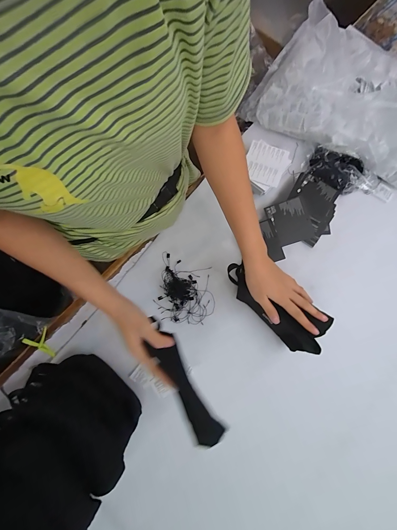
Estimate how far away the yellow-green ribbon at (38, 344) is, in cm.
52.4
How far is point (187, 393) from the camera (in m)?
0.359
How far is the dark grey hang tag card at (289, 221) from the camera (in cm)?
57.6
